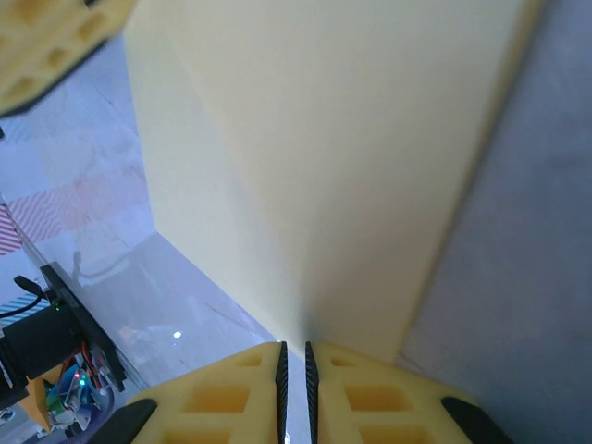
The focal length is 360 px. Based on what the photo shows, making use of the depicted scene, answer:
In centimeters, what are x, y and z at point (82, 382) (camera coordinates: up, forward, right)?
(-18.2, 41.2, -23.9)

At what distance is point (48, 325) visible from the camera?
0.374 meters

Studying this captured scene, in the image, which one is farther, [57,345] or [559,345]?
[57,345]

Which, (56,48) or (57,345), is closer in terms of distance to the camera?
(56,48)

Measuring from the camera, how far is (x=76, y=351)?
0.393 meters

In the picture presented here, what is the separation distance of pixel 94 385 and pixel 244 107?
45.8cm

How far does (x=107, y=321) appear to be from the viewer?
30.7 centimetres

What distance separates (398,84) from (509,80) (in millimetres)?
14

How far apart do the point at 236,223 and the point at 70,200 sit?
0.579 ft

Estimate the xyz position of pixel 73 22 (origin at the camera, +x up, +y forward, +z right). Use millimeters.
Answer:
(43, 77, -47)

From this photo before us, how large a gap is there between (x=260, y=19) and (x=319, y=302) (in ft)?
0.193

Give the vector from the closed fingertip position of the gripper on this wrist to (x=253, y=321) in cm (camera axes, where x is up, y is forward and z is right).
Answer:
(0.5, 1.8, -1.3)

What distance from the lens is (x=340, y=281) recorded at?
0.076 metres

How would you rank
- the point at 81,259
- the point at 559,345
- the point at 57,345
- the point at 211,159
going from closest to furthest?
the point at 559,345 < the point at 211,159 < the point at 81,259 < the point at 57,345

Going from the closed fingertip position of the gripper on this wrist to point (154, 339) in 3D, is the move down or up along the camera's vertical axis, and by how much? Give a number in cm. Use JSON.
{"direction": "down", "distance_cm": 3.2}

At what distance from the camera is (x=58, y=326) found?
0.378m

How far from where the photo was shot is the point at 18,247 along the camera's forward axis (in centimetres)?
60.7

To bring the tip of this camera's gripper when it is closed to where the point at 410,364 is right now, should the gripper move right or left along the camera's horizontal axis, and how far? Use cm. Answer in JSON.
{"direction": "right", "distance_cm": 2.2}

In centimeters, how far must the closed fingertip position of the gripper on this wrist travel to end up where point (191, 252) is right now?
5.4

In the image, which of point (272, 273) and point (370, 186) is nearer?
point (370, 186)

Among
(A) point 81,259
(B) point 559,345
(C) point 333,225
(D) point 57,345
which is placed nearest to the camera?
(B) point 559,345

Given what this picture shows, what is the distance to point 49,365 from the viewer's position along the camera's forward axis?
0.375 meters

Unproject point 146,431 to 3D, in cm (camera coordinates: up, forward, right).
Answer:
(-3.1, 5.4, -2.2)

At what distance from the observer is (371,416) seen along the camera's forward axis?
0.057m

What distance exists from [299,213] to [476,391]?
46 mm

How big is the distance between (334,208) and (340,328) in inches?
1.18

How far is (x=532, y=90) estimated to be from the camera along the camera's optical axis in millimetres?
40
